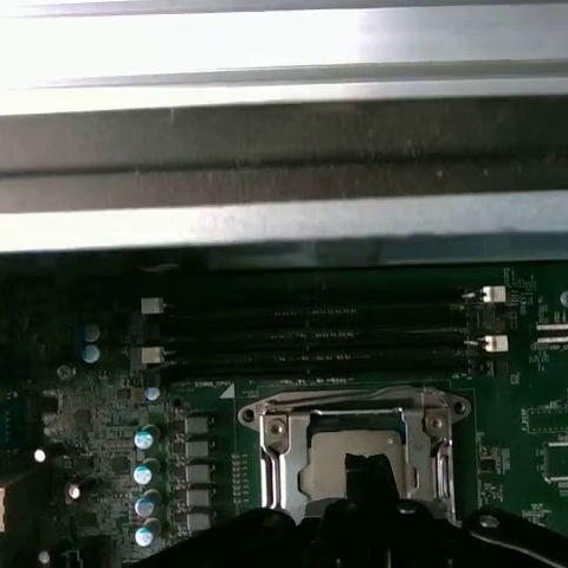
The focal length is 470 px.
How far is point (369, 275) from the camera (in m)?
0.211
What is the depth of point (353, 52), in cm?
23.9
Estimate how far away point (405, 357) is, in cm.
20.7
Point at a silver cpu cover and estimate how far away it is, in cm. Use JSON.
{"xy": [309, 428], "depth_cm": 20.3}
